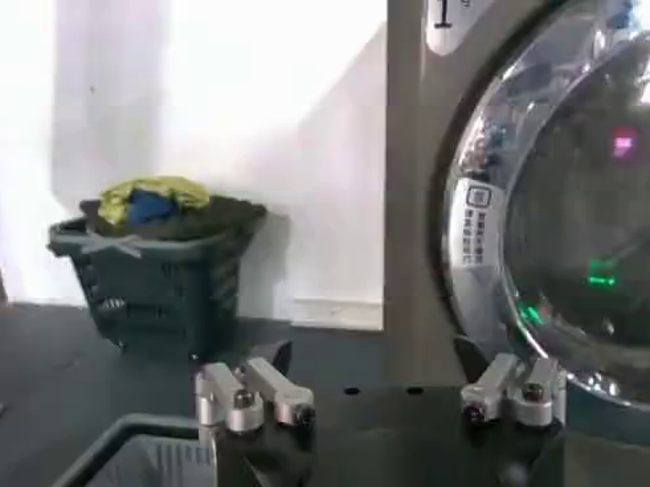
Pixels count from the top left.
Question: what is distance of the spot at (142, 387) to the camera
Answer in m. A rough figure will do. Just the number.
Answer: 1.10

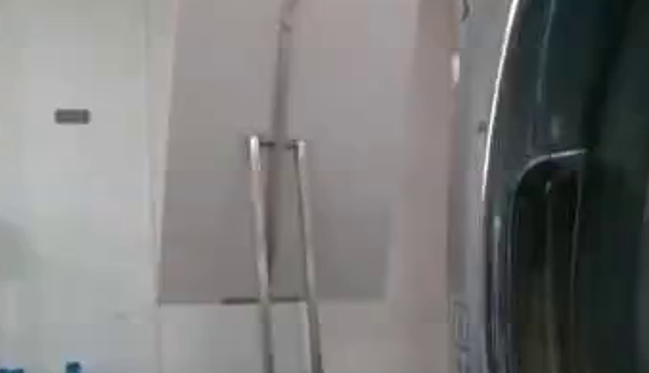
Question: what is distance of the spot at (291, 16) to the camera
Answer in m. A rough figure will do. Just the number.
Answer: 1.37

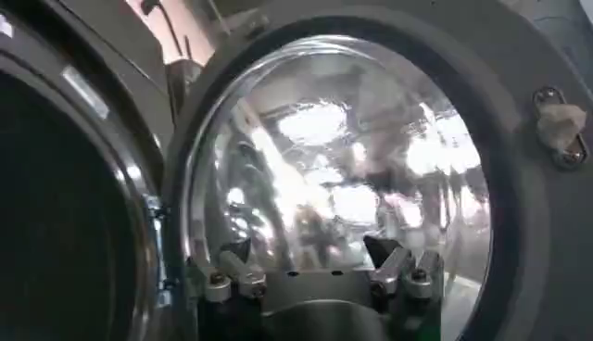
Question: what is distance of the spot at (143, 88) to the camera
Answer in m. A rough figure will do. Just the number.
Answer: 0.51

